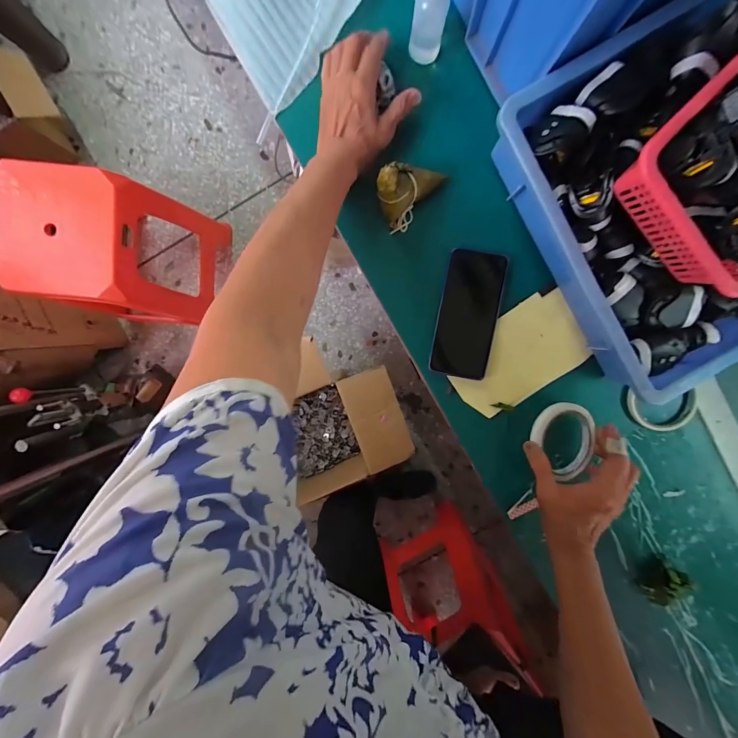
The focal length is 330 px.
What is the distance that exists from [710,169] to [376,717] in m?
0.46

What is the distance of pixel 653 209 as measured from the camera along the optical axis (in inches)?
12.12

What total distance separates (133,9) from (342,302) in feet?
3.87

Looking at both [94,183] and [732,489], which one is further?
[94,183]

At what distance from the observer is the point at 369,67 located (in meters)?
0.36

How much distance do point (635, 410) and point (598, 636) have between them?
27.8 cm

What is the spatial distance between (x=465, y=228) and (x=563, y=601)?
0.46 meters

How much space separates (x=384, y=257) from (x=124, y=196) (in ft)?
2.17

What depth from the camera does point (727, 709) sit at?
509 mm

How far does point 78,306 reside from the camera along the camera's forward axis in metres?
1.01

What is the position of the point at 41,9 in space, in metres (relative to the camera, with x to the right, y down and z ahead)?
(-1.091, -1.196, 1.095)

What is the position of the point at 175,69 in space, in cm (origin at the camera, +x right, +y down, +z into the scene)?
(-65.3, -101.1, 111.1)

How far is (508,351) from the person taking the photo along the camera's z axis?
442 mm

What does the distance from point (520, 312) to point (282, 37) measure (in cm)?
45.3

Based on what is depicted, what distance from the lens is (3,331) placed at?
0.82m

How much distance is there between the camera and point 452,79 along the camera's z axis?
1.328 feet

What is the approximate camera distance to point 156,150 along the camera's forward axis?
1.14 m

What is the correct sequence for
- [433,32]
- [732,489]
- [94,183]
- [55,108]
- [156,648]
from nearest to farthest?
[156,648], [433,32], [732,489], [94,183], [55,108]

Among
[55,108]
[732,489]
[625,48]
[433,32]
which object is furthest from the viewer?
[55,108]

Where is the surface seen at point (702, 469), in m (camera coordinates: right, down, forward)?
(0.473, 0.143, 0.466)

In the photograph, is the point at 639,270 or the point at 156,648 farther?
the point at 639,270

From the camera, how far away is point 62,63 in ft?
3.58

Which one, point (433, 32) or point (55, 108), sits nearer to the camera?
point (433, 32)
